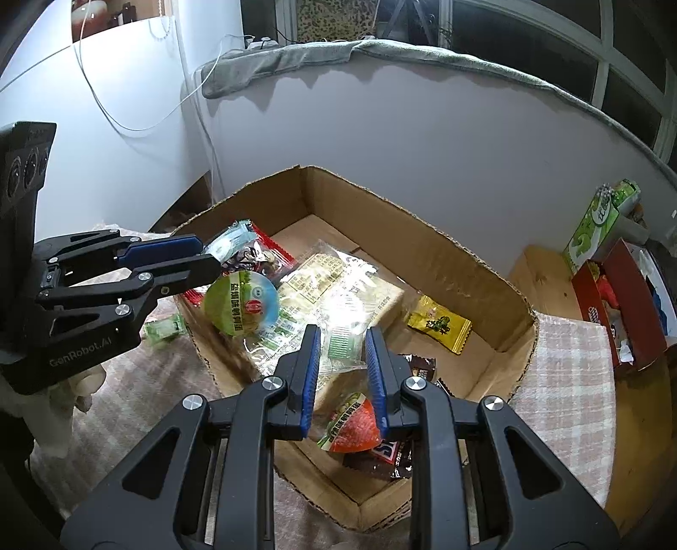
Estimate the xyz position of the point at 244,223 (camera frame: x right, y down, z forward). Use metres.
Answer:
(-0.062, -0.028, 0.160)

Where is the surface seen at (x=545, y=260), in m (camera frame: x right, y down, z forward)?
(0.577, -0.019, 0.564)

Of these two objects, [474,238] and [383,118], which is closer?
[383,118]

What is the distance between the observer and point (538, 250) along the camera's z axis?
0.588 meters

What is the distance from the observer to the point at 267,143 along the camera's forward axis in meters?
0.594

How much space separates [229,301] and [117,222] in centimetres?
52.1

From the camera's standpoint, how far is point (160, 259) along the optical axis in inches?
5.47

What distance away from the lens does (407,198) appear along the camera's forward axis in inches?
24.13

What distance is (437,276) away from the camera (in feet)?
0.637

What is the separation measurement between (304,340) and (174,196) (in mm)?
683

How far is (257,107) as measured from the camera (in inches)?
20.66

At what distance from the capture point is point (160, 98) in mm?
423

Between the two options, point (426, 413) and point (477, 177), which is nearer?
point (426, 413)

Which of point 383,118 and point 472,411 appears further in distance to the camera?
point 383,118

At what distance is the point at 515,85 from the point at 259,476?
0.626 meters

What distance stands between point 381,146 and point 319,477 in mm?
581

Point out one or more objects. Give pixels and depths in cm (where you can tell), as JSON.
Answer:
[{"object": "big cracker pack", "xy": [334, 284], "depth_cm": 17.6}, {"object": "green round pack", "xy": [241, 303], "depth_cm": 14.7}, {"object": "green carton", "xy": [601, 224]}, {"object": "red box", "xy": [626, 305]}, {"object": "small green packet", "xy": [163, 328], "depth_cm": 19.5}, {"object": "yellow packet", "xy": [440, 324], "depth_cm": 18.0}]

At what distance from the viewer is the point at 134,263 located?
0.410 feet
